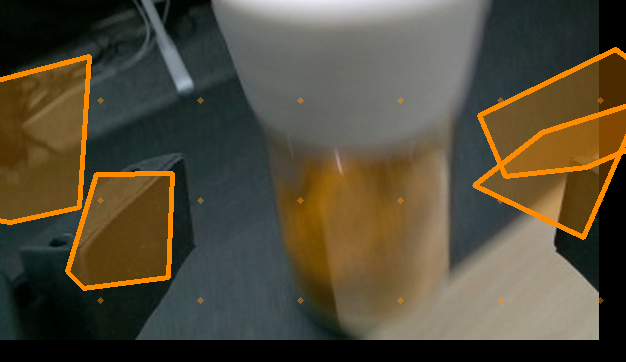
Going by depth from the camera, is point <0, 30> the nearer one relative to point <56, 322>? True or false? False
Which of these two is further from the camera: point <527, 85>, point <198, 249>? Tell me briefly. Point <527, 85> is further.
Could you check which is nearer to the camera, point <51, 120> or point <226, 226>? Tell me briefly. Point <226, 226> is the nearer one.
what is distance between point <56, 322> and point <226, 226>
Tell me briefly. 421 millimetres
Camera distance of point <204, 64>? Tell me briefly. Estimated at 1741 millimetres.
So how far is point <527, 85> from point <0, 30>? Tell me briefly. I get 2003 millimetres.
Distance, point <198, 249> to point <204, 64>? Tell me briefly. Estimated: 1408 millimetres.
